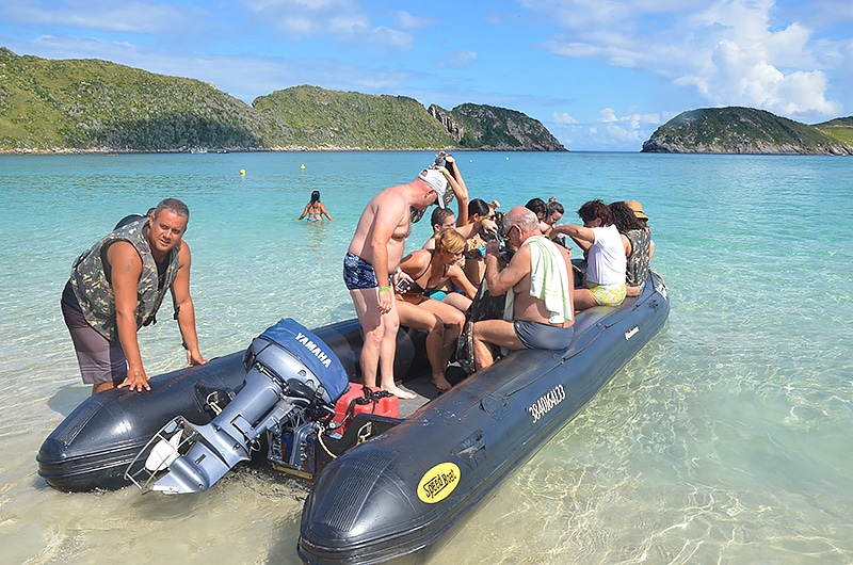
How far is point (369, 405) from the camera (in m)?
3.270
